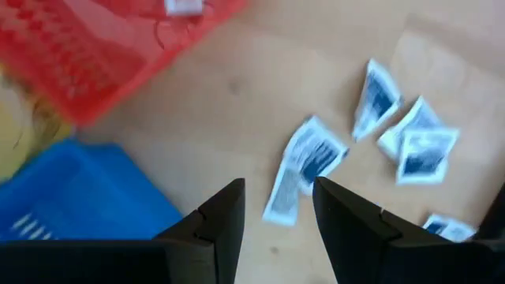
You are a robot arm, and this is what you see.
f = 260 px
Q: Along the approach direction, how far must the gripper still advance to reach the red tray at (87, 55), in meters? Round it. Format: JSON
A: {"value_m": 0.08}
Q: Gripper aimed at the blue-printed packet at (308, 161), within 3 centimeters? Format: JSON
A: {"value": false}
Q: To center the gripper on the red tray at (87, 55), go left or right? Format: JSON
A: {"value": "left"}
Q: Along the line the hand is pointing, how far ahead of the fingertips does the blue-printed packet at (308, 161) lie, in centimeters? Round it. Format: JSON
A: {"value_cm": 10}
